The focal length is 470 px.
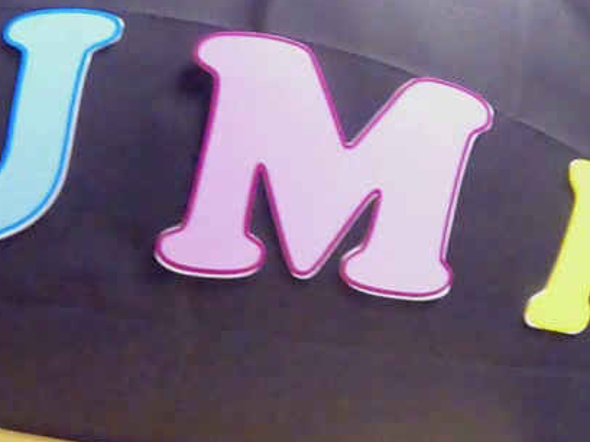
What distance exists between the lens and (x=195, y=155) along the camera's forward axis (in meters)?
0.48

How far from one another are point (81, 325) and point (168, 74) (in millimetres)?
331

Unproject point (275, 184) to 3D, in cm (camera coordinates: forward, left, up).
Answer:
(48.2, 2.0, 4.4)

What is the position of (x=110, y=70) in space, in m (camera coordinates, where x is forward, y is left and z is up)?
(0.459, 0.195, 0.199)

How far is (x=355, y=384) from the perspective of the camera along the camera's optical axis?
20.93 inches

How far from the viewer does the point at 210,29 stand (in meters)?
0.47

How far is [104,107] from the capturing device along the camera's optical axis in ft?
1.50

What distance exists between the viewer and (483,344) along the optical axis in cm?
55.8

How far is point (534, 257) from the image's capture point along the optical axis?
55.7 cm

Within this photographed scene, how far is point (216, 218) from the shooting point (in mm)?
474

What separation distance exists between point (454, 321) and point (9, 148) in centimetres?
57.6

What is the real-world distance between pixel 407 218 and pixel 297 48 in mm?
251

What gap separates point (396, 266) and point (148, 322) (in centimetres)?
29.0

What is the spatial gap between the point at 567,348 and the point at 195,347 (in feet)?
1.76

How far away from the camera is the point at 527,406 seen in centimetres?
58.7

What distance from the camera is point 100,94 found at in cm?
45.7

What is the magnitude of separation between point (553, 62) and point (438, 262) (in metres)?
0.38

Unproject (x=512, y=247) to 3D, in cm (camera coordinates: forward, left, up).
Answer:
(55.0, -27.8, -2.6)
